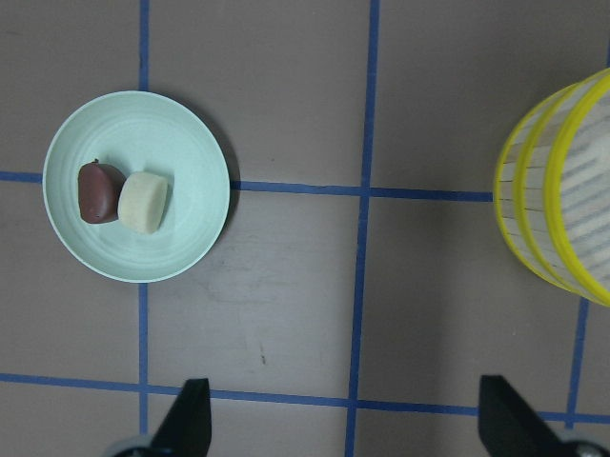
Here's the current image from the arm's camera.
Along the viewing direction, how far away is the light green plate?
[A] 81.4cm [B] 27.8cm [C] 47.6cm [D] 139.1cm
C
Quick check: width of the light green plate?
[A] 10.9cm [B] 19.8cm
B
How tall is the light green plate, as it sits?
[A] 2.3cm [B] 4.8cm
A
